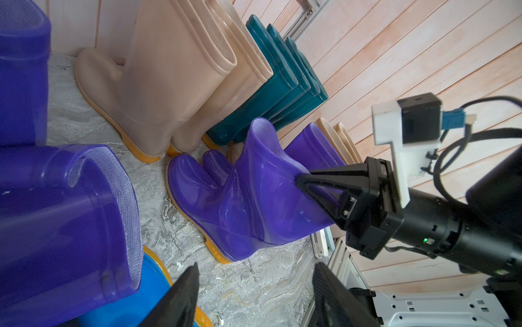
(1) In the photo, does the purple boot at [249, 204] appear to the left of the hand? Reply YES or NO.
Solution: YES
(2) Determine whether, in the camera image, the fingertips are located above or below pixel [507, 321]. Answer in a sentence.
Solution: The fingertips appear above pixel [507, 321] in the camera image.
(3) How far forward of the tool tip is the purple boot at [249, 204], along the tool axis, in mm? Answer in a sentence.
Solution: The remaining forward travel before the fingers are even with the purple boot at [249, 204] is 151 millimeters.
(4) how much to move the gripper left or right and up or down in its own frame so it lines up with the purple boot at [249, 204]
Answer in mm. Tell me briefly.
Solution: Shift 11 millimeters to the left and 76 millimeters down.
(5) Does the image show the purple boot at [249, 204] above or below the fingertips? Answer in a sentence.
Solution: In the image, the purple boot at [249, 204] is above the fingertips.
